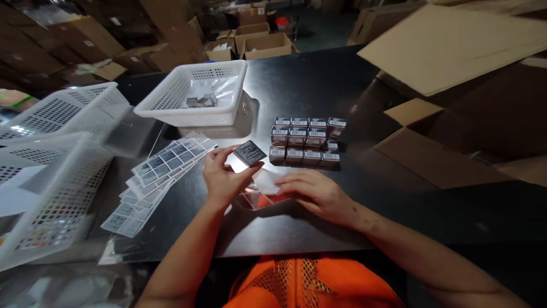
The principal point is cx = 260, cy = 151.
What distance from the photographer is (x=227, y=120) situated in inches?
17.87

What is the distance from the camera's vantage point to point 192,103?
1.738 feet

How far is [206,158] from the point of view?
0.252m

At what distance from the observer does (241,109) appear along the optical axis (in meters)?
0.541

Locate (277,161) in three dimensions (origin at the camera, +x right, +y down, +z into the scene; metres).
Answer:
(0.046, 0.037, 0.366)

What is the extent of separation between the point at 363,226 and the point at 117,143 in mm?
919

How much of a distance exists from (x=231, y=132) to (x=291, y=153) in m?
0.249

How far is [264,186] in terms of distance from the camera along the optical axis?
235 mm

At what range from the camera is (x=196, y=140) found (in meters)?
0.464

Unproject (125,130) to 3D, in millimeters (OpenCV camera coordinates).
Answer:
(-713, -146, 708)

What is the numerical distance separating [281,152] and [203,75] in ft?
2.028

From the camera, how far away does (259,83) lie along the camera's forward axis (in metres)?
0.748

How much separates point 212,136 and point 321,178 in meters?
0.392

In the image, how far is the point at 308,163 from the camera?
348 millimetres

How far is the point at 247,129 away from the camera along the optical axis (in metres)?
0.481

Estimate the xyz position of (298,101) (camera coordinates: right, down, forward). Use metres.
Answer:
(0.198, -0.346, 0.702)
